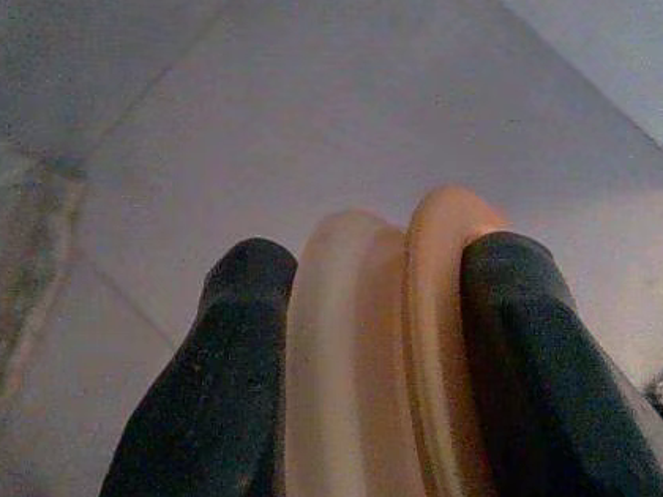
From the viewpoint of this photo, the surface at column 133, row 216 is 27.1in away.
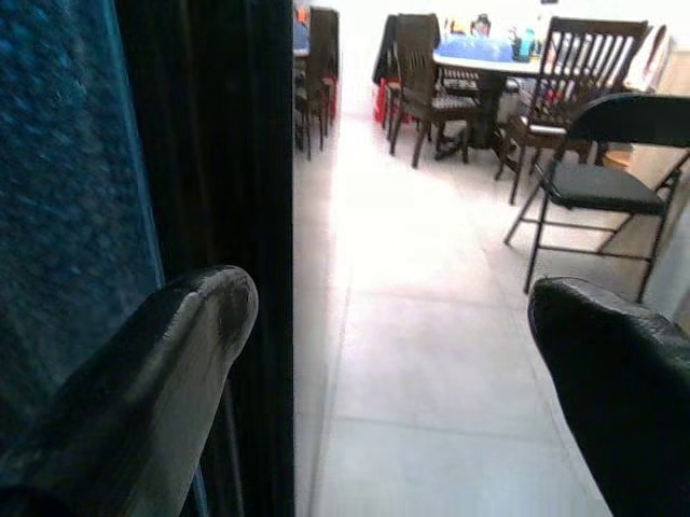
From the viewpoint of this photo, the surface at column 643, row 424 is 2.6in away.
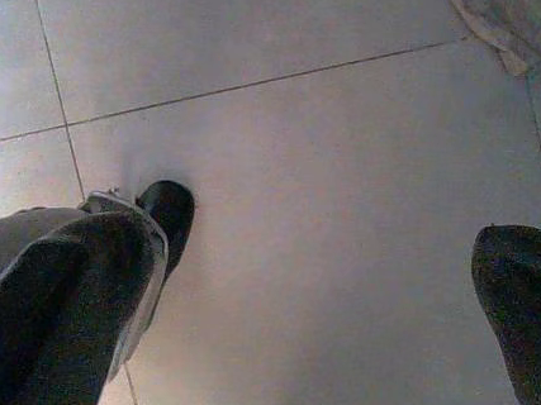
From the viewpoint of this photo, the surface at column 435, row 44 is 25.1in away.
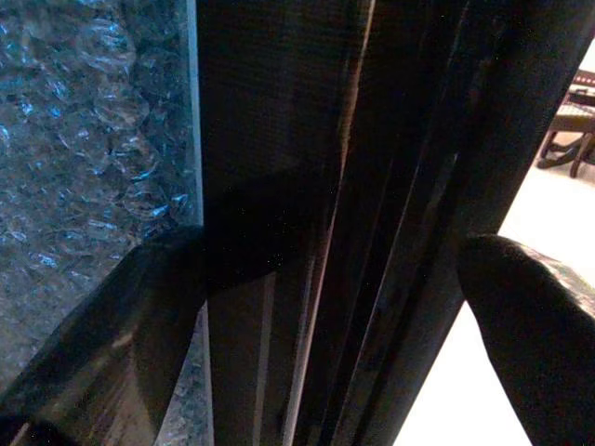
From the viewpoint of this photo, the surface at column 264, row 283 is 3.7in away.
